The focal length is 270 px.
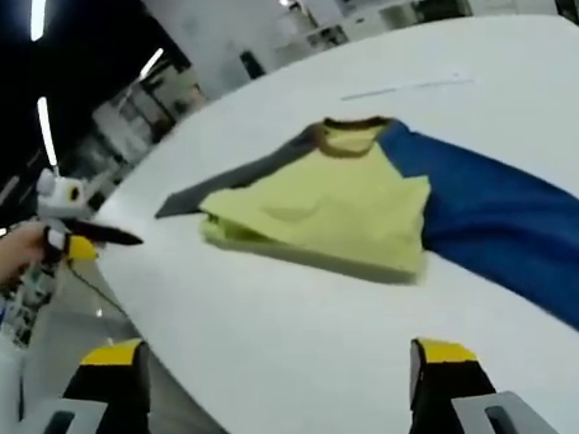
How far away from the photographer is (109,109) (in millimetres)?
3991

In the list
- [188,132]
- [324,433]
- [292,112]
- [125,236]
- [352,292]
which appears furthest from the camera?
[188,132]

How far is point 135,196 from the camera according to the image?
0.996 meters

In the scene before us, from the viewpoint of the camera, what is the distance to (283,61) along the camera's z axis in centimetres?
273.1

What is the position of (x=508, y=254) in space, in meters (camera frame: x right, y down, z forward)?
(0.173, 0.027, 0.159)

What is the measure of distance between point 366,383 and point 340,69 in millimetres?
789

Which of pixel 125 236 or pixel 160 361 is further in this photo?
pixel 125 236

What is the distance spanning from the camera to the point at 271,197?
0.386 m

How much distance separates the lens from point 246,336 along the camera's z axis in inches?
9.79

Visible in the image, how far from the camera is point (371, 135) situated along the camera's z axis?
0.367m

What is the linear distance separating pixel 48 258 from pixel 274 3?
3.535 meters

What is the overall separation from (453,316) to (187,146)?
110.3 cm

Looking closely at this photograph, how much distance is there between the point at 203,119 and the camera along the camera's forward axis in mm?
1323

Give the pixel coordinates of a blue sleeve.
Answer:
[536, 232]

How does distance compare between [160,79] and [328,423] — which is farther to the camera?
[160,79]

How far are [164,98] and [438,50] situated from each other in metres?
4.742

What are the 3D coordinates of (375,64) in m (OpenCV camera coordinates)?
(0.227, -0.402, 0.602)

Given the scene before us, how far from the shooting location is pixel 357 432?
0.456ft
